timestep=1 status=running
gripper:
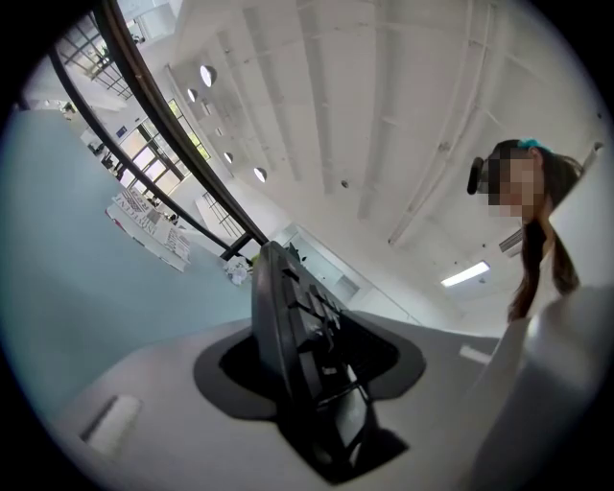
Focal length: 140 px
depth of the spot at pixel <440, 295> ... 3.0 meters
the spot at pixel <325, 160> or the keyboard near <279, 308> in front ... The keyboard near <279, 308>
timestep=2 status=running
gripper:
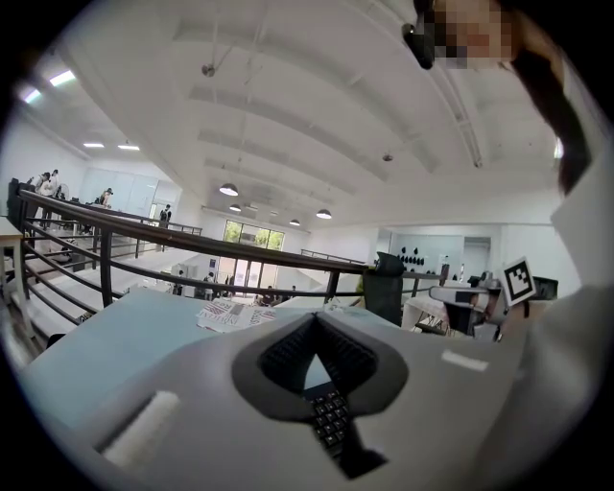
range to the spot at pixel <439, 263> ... 3.8 meters
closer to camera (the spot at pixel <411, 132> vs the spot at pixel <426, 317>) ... The spot at pixel <426, 317>
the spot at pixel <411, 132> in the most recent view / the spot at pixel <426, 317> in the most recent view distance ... 3.2 meters
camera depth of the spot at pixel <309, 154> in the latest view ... 3.6 meters
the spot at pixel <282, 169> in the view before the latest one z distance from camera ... 5.0 meters
